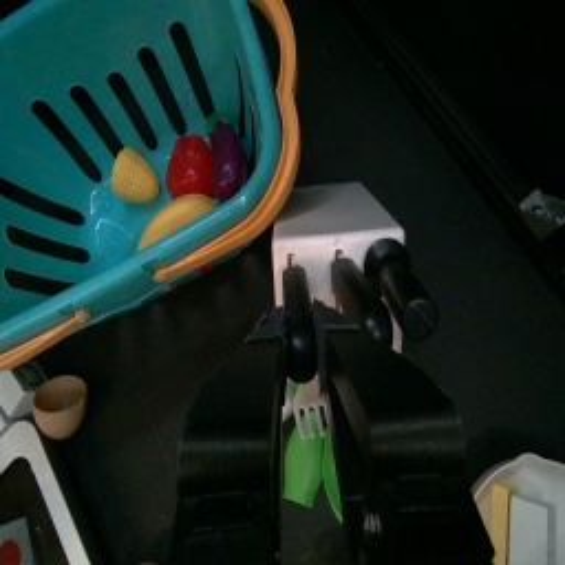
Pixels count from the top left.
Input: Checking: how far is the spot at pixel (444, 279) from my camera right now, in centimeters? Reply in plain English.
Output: The spot at pixel (444, 279) sits about 27.9 cm away.
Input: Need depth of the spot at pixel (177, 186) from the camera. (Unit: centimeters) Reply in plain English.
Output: Maybe 29.8 cm.
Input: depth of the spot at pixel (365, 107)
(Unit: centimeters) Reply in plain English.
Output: Its depth is about 31.7 cm.
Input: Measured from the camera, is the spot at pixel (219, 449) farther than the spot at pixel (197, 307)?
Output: No.
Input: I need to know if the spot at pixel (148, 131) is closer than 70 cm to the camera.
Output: Yes.
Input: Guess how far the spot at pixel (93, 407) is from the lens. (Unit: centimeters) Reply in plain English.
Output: Looks like 31.3 cm.
